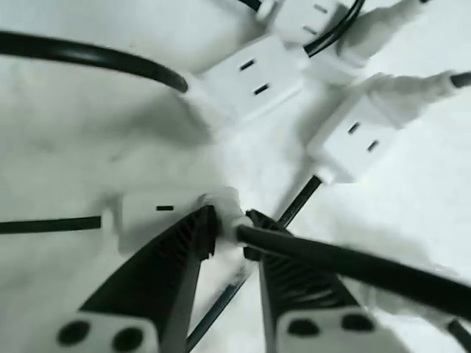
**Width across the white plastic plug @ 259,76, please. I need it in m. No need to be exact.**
0.03 metres

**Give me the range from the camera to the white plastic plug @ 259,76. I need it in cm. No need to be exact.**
14 centimetres

